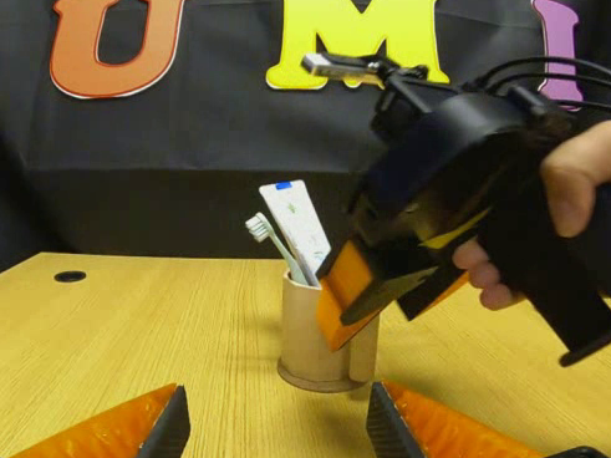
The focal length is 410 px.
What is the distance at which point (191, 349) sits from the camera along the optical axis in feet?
1.17

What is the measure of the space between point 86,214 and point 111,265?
0.417ft

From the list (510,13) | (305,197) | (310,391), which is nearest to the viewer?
(310,391)

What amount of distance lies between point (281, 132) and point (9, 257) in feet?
1.89

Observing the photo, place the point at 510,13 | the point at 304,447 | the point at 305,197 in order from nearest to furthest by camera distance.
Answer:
the point at 304,447
the point at 305,197
the point at 510,13

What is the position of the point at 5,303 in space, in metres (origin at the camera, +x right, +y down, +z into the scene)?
(-0.385, 0.110, 0.399)

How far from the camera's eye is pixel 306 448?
0.760ft

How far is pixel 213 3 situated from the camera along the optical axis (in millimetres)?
612

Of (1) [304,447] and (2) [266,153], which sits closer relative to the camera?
(1) [304,447]

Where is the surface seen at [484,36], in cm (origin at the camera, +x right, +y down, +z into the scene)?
(37.4, -44.5, 67.0)

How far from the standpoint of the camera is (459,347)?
1.234 feet

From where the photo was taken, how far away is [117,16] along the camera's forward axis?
0.58 meters

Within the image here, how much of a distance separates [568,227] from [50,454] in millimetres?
199

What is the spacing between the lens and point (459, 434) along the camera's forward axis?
102 mm

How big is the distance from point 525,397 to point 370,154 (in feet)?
1.71

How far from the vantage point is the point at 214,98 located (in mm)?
636

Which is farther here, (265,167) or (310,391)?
(265,167)

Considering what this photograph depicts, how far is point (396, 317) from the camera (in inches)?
17.86

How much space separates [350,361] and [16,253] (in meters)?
0.65

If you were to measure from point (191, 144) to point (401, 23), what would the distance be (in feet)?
1.56

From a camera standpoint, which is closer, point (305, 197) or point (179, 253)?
point (305, 197)

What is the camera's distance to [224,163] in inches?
25.60

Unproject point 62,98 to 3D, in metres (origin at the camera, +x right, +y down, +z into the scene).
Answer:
(-0.429, -0.265, 0.579)
